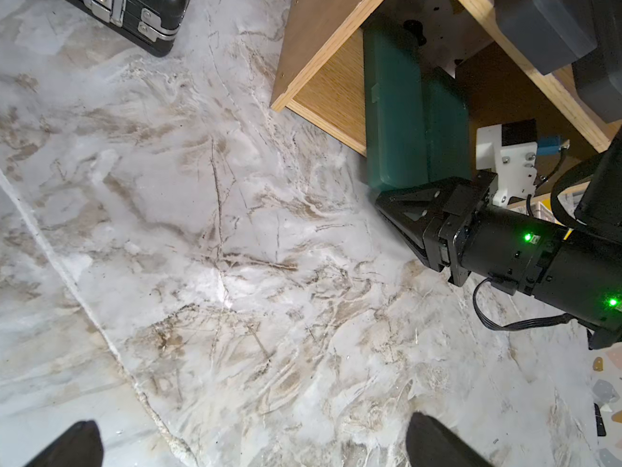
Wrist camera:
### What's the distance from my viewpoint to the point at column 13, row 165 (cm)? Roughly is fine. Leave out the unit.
18

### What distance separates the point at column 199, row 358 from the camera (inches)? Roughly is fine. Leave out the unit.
9

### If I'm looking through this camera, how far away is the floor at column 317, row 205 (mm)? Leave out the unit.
343

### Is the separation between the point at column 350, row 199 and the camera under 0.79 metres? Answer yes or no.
Yes

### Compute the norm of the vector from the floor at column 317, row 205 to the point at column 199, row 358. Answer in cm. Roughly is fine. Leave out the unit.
19

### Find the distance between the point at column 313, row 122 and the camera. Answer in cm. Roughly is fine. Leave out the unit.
35

